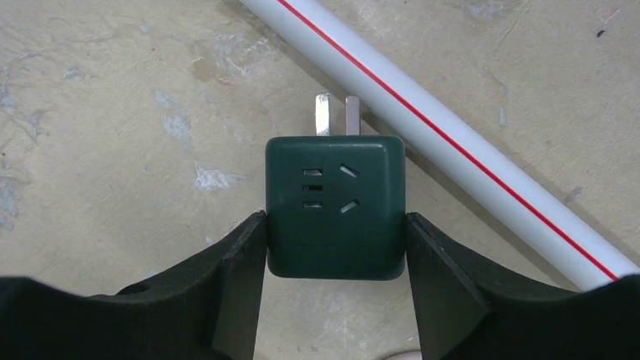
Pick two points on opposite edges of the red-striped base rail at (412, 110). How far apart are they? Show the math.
Physical size ~ 2.3 cm
Edge pixels: (396, 130), (428, 92)
Size in pixels = sqrt((428 - 396)**2 + (130 - 92)**2) = 50 px
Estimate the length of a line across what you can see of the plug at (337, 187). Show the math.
Physical size ~ 5.5 cm
Edge pixels: (266, 187), (404, 187)
Size in pixels = 404 - 266 = 138 px
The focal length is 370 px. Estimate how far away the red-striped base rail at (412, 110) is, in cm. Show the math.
Depth = focal length * physical size / size in pixels = 370 * 2.3 / 50 = 17.0 cm
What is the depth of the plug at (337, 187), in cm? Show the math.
Depth = focal length * physical size / size in pixels = 370 * 5.5 / 138 = 14.7 cm
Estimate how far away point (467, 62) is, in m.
0.193
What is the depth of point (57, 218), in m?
0.220
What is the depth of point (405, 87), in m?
0.172
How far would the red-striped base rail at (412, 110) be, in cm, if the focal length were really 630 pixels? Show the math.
Depth = focal length * physical size / size in pixels = 630 * 2.3 / 50 = 29.0 cm
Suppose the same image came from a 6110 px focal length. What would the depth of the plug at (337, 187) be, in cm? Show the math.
Depth = focal length * physical size / size in pixels = 6110 * 5.5 / 138 = 243.5 cm
